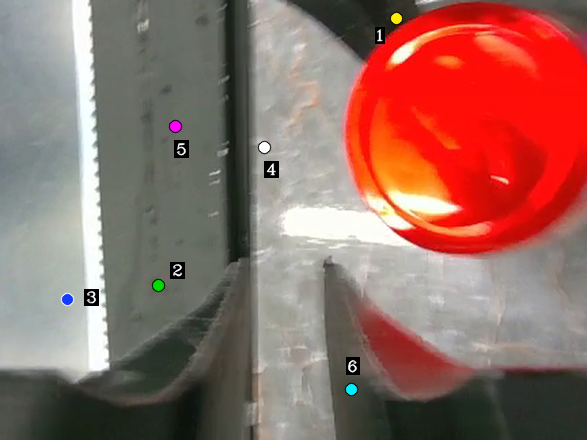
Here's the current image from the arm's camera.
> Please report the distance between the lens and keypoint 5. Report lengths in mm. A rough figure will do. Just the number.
342
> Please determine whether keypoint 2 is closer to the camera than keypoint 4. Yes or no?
No.
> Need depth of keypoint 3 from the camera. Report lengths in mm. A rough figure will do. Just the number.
420
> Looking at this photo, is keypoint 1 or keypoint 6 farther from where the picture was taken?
keypoint 1
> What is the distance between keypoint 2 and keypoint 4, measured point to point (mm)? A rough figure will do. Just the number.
128
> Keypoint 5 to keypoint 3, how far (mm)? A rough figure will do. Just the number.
178
